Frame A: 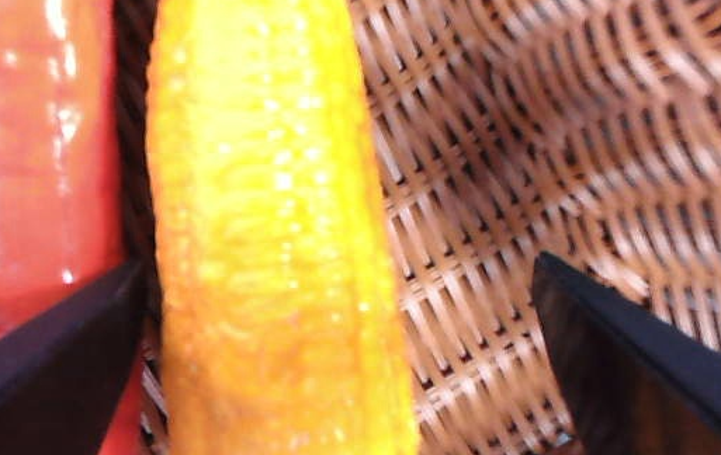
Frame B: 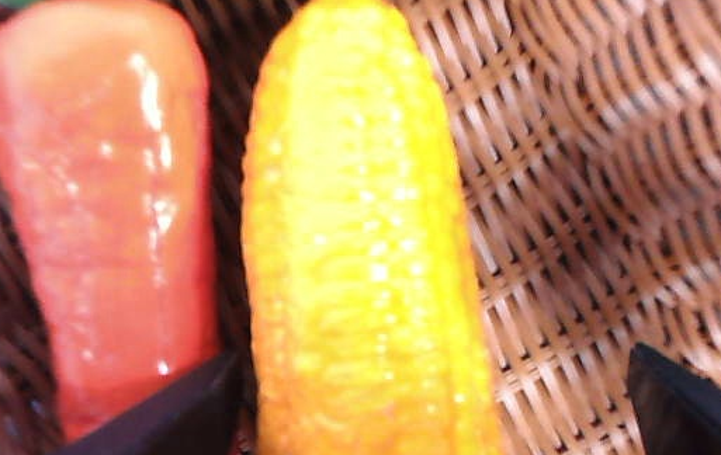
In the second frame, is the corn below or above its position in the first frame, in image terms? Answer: Below.
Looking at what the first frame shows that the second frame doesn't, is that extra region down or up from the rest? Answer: Down.
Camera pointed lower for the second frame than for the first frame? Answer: No.
